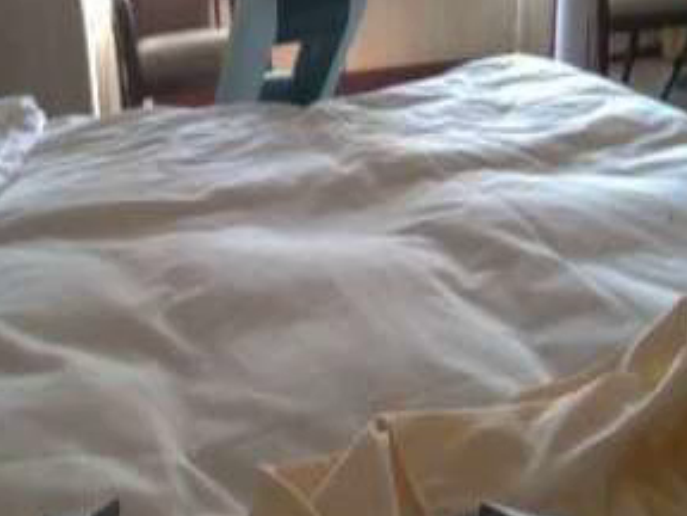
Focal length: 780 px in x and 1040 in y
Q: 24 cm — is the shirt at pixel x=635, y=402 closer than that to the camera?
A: Nope
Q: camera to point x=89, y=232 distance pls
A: 90.1 cm
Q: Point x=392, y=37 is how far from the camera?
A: 440.0 cm
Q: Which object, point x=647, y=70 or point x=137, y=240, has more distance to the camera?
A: Point x=647, y=70
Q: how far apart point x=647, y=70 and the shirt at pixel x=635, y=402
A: 433.4 cm
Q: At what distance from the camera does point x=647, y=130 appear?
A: 110.9 cm
